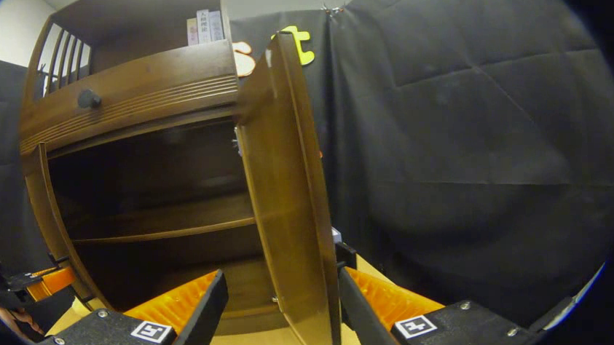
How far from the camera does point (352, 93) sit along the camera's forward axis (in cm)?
97.5

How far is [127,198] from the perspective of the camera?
1.862ft

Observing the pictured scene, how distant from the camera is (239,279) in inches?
22.23

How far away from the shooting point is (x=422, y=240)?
2.372 feet

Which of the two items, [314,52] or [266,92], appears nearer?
[266,92]

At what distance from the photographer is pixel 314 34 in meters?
1.073

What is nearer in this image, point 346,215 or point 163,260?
point 163,260

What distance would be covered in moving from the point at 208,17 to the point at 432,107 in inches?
29.73

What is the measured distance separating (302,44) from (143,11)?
2.709 feet

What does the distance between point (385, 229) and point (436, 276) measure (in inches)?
12.10

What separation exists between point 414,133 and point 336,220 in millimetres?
641

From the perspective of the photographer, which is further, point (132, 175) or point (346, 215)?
point (346, 215)

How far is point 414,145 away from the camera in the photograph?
0.717 metres

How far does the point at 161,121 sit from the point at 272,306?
1.608 feet

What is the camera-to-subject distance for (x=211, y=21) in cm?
52.0

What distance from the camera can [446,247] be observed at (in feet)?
2.077

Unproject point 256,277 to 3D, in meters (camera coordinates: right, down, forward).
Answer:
(-0.131, 0.330, 0.573)

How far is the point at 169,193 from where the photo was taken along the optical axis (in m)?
0.615

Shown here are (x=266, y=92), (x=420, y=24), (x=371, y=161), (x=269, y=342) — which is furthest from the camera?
(x=371, y=161)

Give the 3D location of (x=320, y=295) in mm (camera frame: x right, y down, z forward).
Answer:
(14, 117, 171)

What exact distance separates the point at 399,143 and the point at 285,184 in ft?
2.283

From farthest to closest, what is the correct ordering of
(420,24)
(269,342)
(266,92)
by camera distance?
(420,24) > (269,342) > (266,92)

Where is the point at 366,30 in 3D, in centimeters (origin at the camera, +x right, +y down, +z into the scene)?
(27.8, -68.4, 81.2)
